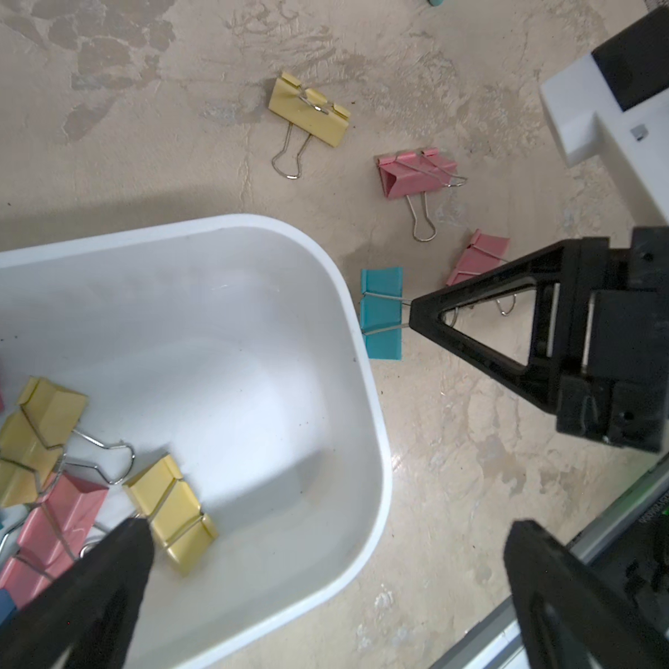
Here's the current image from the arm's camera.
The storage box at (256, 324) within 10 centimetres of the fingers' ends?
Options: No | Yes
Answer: No
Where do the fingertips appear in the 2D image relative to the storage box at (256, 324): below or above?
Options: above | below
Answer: below
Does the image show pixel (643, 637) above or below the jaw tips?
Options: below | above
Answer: below
